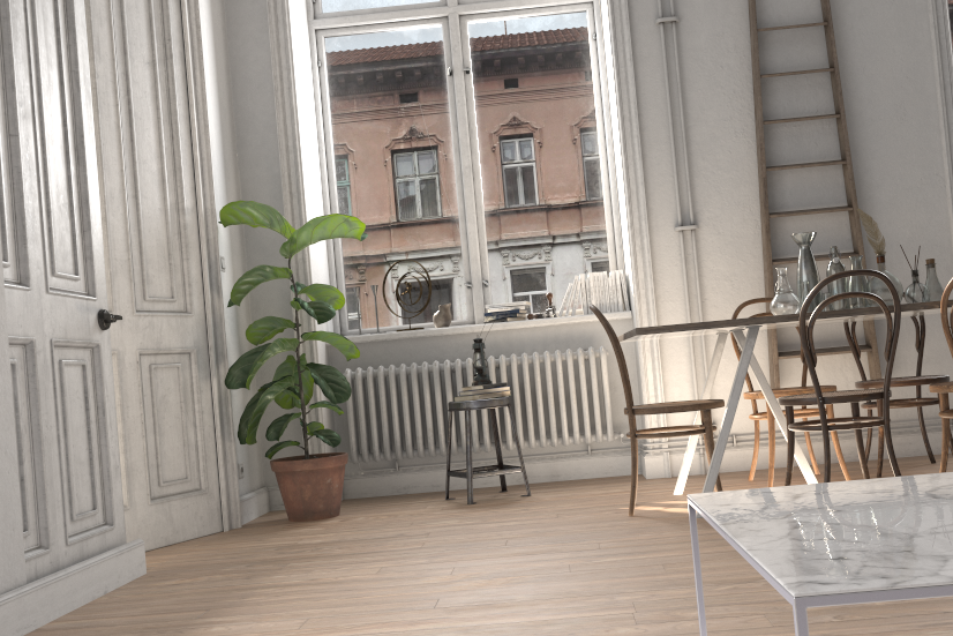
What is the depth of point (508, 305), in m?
6.026
